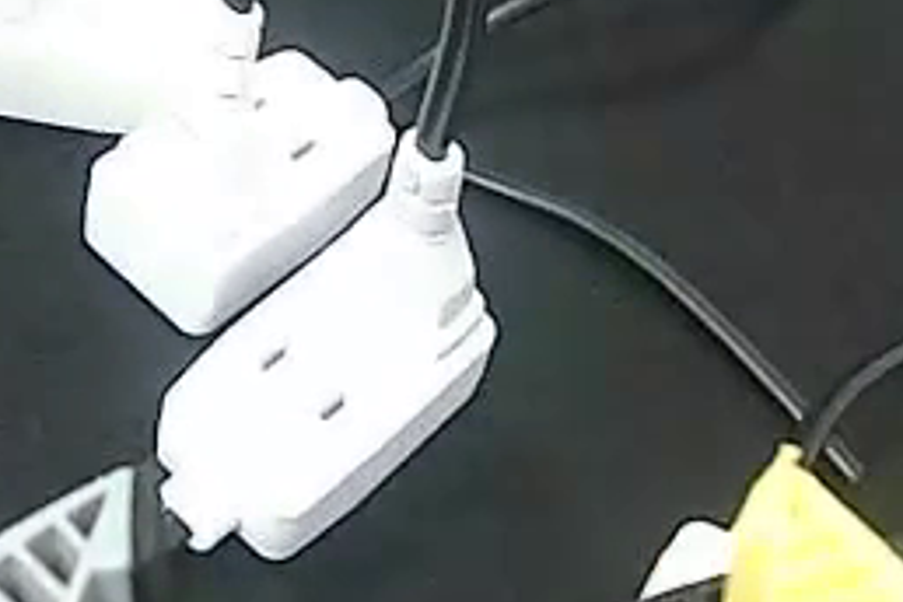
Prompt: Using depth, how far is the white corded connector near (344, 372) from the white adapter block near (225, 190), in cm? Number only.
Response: 3.6

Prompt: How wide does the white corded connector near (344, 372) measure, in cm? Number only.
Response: 3.1

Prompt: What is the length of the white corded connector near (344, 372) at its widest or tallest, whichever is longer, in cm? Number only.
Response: 5.8

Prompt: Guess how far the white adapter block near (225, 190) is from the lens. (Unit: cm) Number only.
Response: 24.8

